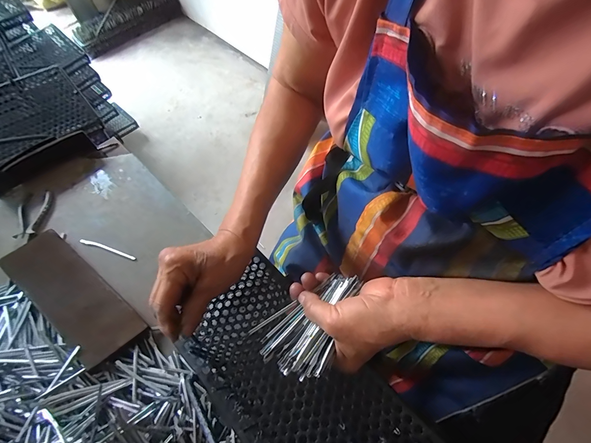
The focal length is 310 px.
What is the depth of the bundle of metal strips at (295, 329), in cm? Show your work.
Edges: (259, 352), (362, 282)
True span ≈ 12.4 cm
Span in pixels = √((362 - 259)² + (352 - 282)²) = 125 px
Distance from the camera = focal length × true span / span in pixels = 310 × 12.4 / 125 = 30.8 cm
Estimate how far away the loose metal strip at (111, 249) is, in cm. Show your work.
Edges: (79, 239), (136, 259)
True span ≈ 9.9 cm
Span in pixels = √((136 - 79)² + (259 - 239)²) = 60 px
Distance from the camera = focal length × true span / span in pixels = 310 × 9.9 / 60 = 51.1 cm
